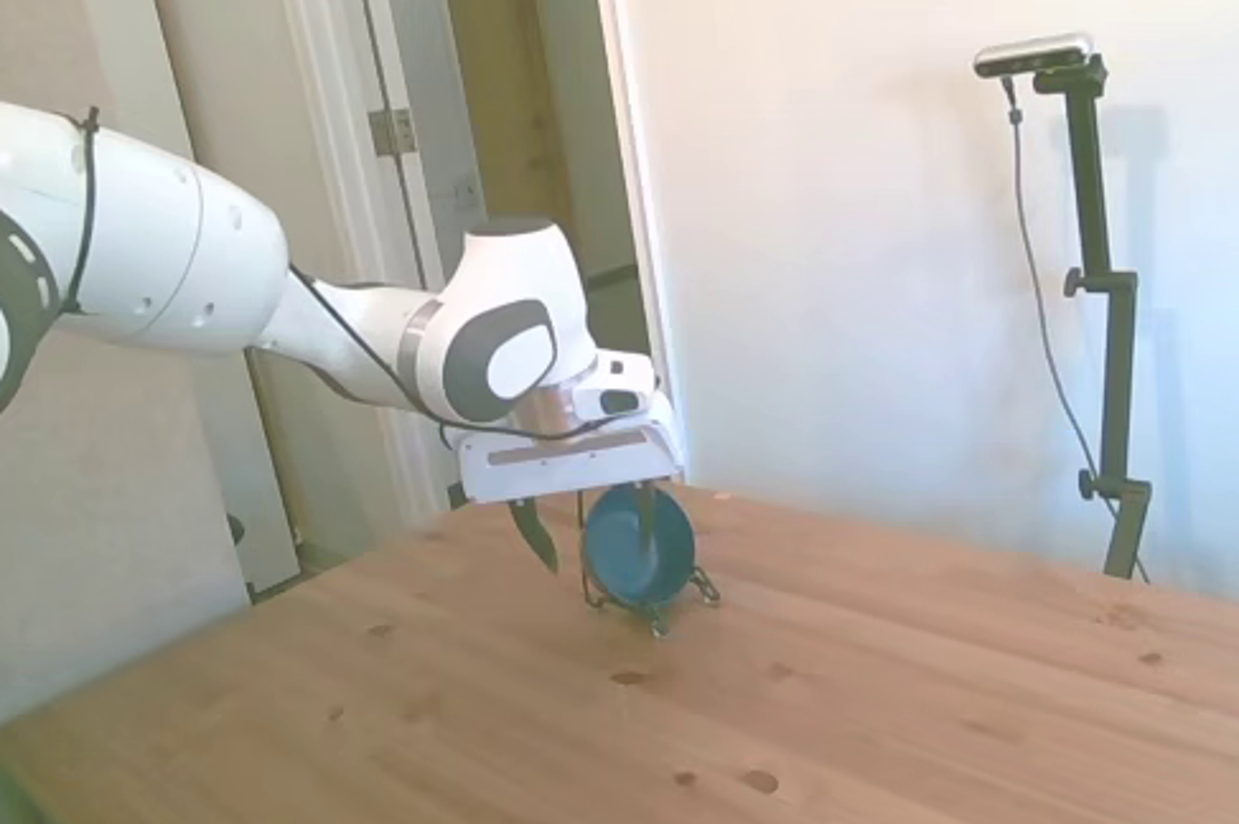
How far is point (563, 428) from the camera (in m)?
0.836
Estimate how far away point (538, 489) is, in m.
0.893
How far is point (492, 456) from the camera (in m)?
0.877
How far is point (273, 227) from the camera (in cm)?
57.2
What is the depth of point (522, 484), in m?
0.889
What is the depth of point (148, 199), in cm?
50.2
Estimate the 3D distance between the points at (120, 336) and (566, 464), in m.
0.415
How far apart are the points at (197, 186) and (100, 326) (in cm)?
8.7
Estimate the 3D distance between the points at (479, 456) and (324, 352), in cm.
17.6
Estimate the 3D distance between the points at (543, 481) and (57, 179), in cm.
49.0
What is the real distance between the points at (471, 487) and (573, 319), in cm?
19.5
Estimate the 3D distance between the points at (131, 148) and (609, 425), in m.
0.435
